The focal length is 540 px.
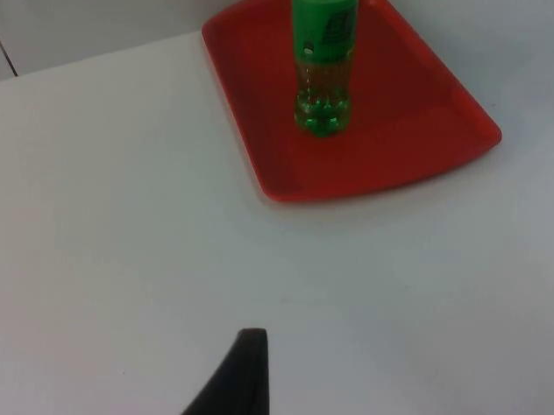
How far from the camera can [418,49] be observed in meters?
0.674

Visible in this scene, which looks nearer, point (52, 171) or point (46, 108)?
point (52, 171)

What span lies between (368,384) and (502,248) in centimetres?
18.1

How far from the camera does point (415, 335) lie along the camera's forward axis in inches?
16.99

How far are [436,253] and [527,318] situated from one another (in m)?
0.090

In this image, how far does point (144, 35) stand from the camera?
0.716 m

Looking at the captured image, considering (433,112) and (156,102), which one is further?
(156,102)

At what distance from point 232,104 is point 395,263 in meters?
0.269

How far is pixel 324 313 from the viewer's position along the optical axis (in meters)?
0.449

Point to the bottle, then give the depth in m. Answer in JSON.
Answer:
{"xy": [325, 76], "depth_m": 0.532}

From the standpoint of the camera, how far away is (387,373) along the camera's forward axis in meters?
0.412

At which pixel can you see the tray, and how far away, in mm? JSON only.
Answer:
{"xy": [411, 111], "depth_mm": 606}

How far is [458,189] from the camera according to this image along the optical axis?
0.530 meters

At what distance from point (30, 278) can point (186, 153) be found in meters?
0.199

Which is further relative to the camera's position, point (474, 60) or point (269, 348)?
point (474, 60)

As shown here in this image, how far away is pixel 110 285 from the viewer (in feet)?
1.574

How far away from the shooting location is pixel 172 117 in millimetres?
628

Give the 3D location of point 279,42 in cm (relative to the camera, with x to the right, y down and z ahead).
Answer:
(0.3, -21.6, 71.1)

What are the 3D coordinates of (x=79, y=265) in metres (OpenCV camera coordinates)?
(-0.181, 0.053, 0.496)
